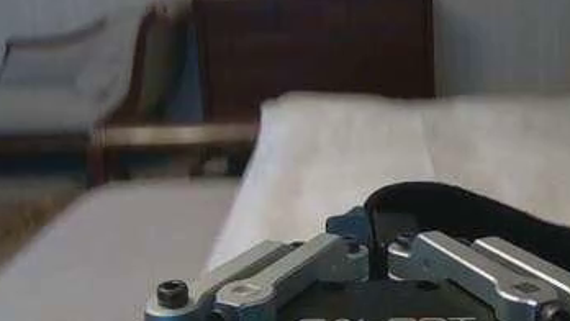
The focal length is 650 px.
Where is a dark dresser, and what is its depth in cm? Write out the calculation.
Pixel: (346, 36)
Edge pixels: (198, 58), (432, 33)
Size in pixels = sqrt((432 - 198)**2 + (58 - 33)**2) = 235 px
Physical size ~ 113.2 cm
Distance from the camera = focal length * physical size / size in pixels = 650 * 113.2 / 235 = 313.1 cm
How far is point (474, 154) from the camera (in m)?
1.15
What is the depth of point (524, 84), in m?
3.57
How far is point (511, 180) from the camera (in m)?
1.01
